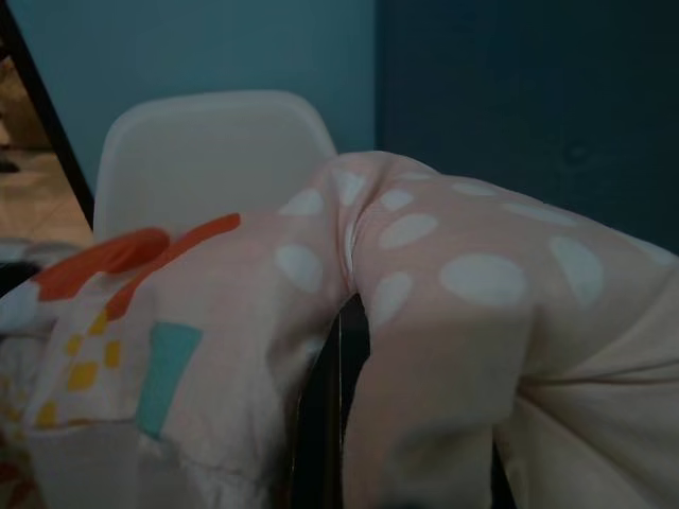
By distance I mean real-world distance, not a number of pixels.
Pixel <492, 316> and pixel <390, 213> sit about 4.1 centimetres from each other.
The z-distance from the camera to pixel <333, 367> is 7.5 centimetres.
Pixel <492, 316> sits 6.7 centimetres from the camera.
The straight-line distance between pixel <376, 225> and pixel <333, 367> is 3.7 centimetres.
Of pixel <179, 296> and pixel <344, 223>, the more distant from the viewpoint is pixel <344, 223>.
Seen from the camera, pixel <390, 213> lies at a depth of 10.1 centimetres.
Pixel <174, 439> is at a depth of 6.8 centimetres.
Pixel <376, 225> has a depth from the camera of 10.0 centimetres.
